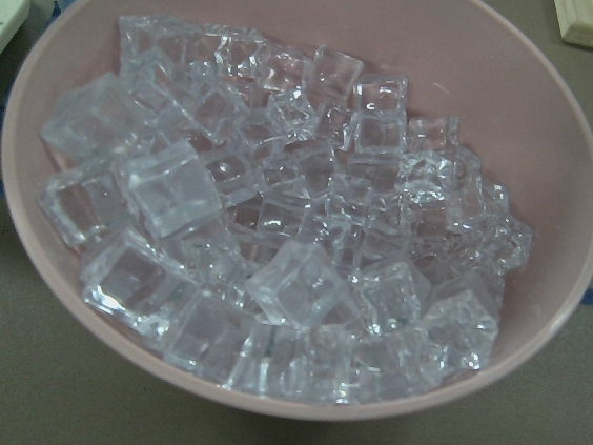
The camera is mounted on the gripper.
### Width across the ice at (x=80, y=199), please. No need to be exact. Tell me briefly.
23 mm

